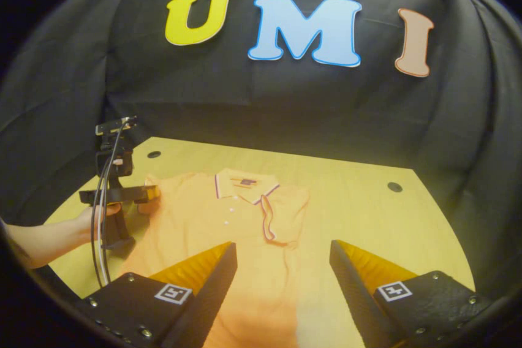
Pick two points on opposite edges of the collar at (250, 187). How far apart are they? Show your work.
Actual size ≈ 15.5 cm
Endpoints: (215, 182), (272, 191)
Apparent size = √((272 - 215)² + (191 - 182)²) = 58 px
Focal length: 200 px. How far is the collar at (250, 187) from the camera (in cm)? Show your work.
Distance from the camera = focal length · actual size / apparent size = 200 · 15.5 / 58 = 53.4 cm
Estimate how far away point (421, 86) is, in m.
0.51
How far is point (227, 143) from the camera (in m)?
0.72
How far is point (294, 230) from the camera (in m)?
0.38
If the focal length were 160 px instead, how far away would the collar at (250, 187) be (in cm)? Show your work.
Distance from the camera = focal length · actual size / apparent size = 160 · 15.5 / 58 = 42.8 cm
